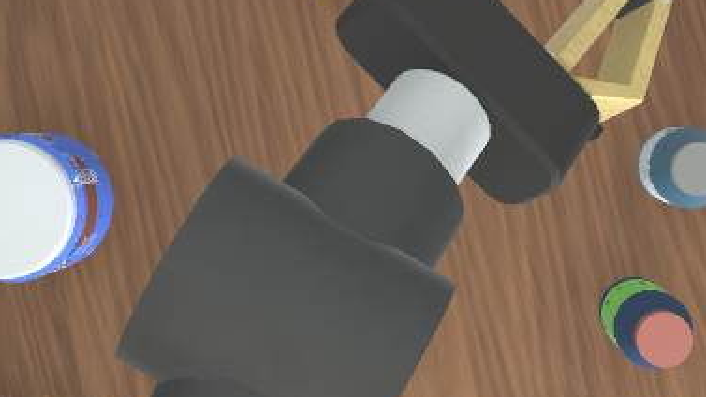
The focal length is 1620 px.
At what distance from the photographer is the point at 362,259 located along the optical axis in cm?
51.8

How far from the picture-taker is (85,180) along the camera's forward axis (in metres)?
0.96

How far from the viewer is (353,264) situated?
0.52 m

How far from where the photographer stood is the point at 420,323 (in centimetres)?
50.9

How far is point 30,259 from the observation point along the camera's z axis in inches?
36.57

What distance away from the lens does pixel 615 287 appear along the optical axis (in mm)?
1003

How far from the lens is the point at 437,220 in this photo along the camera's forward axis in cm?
55.3

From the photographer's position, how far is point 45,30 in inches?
40.68

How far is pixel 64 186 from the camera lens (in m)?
0.93

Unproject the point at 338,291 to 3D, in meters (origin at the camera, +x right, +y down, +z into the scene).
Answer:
(-0.005, 0.029, 0.507)
